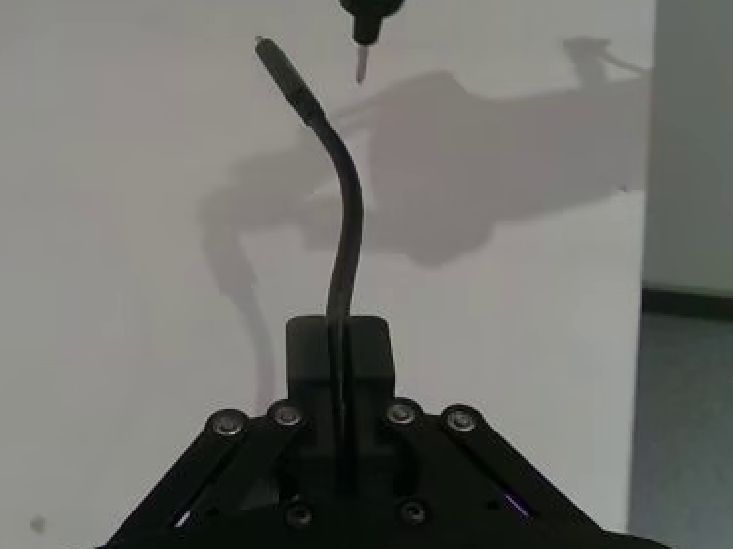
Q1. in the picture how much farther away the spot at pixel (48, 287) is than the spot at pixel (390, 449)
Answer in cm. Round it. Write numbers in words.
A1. Fifteen centimetres.

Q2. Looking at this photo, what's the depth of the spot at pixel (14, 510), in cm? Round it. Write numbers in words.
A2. Twenty-five centimetres.

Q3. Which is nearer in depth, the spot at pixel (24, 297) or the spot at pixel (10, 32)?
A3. The spot at pixel (24, 297).

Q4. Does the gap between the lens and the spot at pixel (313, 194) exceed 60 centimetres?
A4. No.

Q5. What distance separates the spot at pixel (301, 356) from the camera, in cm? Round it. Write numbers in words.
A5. Sixteen centimetres.

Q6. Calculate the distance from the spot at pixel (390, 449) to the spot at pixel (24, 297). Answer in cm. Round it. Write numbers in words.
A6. Twenty centimetres.

